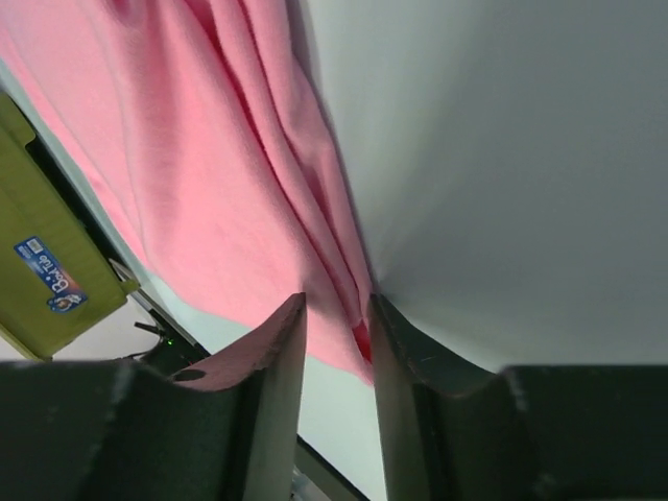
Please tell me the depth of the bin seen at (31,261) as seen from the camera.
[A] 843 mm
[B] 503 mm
B
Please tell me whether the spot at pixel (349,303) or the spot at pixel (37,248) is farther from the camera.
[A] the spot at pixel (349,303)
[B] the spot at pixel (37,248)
B
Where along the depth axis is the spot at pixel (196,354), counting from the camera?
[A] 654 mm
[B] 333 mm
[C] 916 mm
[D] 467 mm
A
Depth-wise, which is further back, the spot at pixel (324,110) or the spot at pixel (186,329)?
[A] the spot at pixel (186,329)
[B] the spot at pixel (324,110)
A
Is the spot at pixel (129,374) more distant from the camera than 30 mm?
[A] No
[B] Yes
B
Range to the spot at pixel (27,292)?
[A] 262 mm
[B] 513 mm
B
